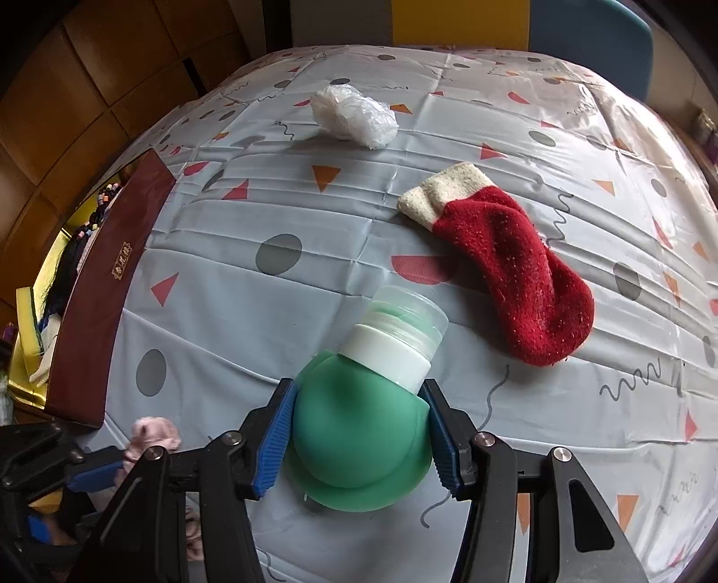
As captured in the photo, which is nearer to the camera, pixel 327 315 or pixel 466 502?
pixel 466 502

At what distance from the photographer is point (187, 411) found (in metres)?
0.13

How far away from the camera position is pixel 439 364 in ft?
0.41

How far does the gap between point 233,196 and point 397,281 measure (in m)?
0.15

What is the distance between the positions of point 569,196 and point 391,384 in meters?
0.20

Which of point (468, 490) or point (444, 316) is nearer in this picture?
point (468, 490)

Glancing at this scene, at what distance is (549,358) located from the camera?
0.346ft

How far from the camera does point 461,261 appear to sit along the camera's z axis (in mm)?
146

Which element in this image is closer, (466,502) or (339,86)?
(466,502)

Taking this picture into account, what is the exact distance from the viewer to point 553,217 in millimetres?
150

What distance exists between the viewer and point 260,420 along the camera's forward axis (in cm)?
8.5

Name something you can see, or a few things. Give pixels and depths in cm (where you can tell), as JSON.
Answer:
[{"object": "green bottle", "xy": [359, 431], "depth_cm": 8.6}, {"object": "box", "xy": [103, 287]}, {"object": "red sock", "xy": [516, 274], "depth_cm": 11.6}, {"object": "bench", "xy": [516, 112], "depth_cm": 21.7}]

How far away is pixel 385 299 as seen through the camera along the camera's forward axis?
0.359 feet

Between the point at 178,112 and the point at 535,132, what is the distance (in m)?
0.76

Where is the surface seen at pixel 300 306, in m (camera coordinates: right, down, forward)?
(-0.030, -0.003, 0.147)

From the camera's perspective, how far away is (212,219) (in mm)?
189

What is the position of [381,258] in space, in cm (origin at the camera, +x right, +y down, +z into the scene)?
(1.4, -3.1, 15.4)

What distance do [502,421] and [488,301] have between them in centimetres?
6.2
